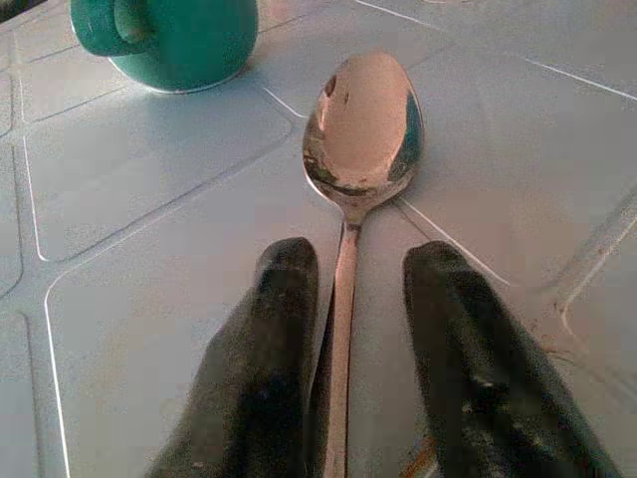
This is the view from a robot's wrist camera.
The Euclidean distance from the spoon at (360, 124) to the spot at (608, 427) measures 0.103 meters.
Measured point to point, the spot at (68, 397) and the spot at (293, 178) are 0.087 meters apart.
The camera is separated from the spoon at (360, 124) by 0.136 meters.
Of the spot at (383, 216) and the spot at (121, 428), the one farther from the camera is the spot at (383, 216).
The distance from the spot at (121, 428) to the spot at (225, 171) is 0.086 meters.
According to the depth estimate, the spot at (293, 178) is 0.137 meters from the camera.
